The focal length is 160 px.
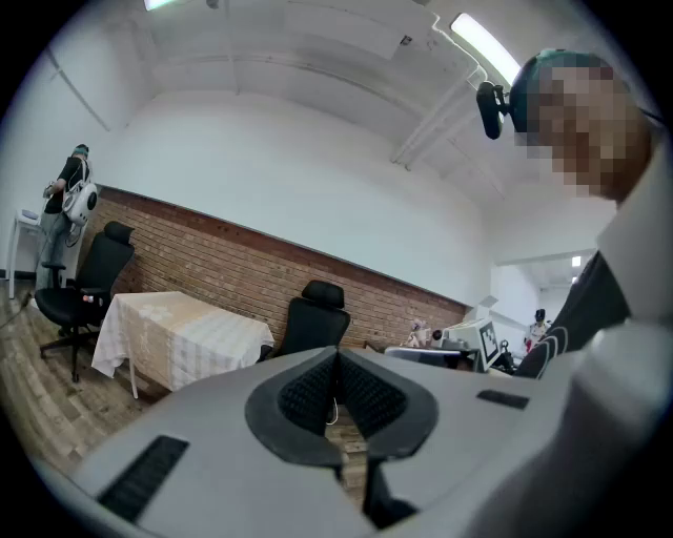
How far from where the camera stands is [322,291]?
132.4 cm

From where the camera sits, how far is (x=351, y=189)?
4.820 ft

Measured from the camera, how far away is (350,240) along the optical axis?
142.9 centimetres

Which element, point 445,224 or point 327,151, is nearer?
point 327,151

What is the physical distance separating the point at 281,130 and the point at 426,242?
201.2 cm

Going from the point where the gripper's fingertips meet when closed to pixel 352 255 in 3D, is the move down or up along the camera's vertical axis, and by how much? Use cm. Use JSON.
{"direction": "up", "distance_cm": 18.0}

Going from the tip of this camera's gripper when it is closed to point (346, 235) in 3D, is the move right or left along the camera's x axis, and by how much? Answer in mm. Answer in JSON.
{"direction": "right", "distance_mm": 88}

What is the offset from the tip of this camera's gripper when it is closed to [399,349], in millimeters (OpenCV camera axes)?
(69, 44, 65)

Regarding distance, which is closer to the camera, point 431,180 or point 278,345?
point 278,345

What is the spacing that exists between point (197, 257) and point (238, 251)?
0.406 m

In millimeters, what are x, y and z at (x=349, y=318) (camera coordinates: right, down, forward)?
(119, 425, 1336)

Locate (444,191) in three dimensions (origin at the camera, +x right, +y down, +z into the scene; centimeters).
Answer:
(153.4, -110.9, 186.9)

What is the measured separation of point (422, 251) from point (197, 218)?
234.3 cm

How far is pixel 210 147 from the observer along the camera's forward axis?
1108 mm

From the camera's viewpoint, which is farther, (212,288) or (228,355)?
(212,288)

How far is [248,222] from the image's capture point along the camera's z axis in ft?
3.933

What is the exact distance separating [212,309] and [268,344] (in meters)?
0.498

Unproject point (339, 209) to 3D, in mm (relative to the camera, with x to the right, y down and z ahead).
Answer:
(30, -558, 1419)

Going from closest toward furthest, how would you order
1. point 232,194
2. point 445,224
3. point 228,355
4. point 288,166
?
point 228,355 < point 232,194 < point 288,166 < point 445,224

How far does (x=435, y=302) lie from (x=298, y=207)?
196.3 centimetres

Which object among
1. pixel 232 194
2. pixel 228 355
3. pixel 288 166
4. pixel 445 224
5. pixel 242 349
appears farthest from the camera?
pixel 445 224

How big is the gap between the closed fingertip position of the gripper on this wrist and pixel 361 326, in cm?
154.8

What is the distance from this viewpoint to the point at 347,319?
1.328 meters

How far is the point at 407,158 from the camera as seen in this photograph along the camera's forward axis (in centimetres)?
158.8

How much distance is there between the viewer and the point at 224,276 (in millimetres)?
1237

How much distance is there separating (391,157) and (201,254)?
7.605ft

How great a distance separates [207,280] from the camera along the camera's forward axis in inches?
46.87
